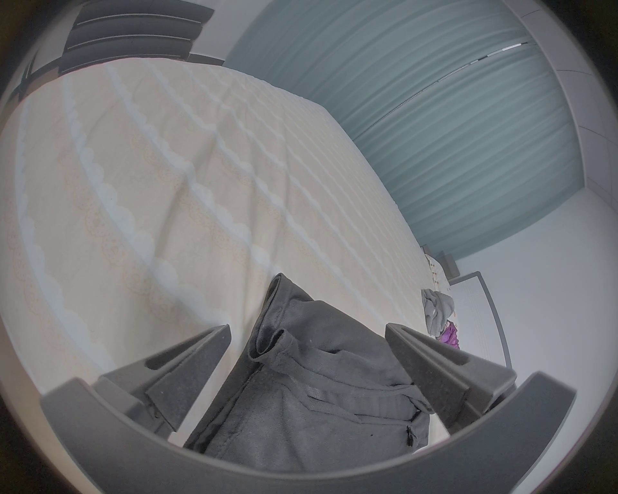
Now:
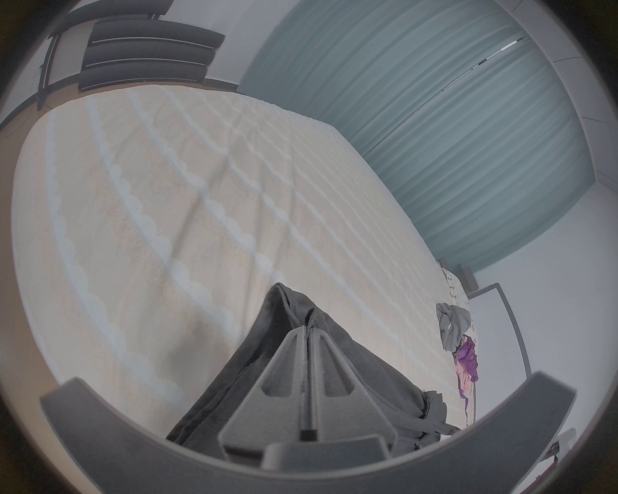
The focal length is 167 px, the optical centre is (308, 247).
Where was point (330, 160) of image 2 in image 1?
[322, 142]
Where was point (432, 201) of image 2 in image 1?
[419, 189]
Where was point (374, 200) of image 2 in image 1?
[365, 186]
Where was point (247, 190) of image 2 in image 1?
[238, 173]
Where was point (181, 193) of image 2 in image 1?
[162, 177]
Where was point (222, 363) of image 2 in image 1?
[225, 372]
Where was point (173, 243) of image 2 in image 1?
[156, 239]
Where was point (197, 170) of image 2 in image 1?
[181, 150]
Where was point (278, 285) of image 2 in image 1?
[280, 276]
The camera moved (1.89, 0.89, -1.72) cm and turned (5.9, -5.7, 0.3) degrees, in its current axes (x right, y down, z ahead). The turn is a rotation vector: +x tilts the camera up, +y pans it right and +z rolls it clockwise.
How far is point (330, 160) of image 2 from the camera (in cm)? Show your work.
Match in image 1: (322, 142)
Lens distortion: too large to triangulate
Estimated depth ≈ 54.2 cm
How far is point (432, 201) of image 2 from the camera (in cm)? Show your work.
Match in image 1: (419, 189)
Lens distortion: too large to triangulate
Estimated depth ≈ 127.8 cm
